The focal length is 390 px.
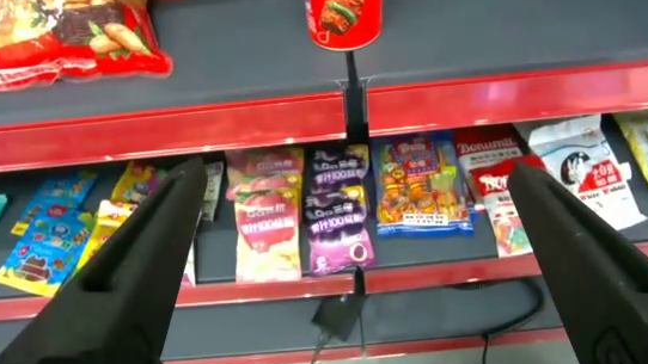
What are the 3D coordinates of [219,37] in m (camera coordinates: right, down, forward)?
(-0.096, -0.133, 0.366)

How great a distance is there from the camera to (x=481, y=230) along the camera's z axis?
0.669m

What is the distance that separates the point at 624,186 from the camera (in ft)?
2.185

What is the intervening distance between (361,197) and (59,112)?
1.580 ft

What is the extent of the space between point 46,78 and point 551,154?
28.97 inches

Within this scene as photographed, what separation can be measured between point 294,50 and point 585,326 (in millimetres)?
308

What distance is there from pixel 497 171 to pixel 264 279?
450 millimetres

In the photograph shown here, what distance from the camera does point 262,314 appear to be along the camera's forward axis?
98.1cm

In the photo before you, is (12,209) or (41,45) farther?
(12,209)

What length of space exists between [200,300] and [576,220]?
0.669m

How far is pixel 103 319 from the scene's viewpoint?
2.86 inches

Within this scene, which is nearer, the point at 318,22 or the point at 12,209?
the point at 318,22

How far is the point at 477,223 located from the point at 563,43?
40.8cm

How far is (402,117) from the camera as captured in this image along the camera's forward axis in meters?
0.319

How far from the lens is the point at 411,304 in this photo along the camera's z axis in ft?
3.267

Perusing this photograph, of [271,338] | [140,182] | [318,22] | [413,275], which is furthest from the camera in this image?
[271,338]

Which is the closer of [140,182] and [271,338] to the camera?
[140,182]

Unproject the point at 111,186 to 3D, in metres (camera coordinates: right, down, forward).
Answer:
(-0.425, 0.010, 0.795)

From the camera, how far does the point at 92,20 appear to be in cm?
33.0

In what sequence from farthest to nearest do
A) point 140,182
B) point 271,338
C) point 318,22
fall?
point 271,338 > point 140,182 > point 318,22

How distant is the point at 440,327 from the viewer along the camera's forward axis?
96.9 cm

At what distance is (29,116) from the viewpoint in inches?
13.41

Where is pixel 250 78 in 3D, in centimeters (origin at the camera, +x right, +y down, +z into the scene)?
(-6.0, -8.6, 32.8)
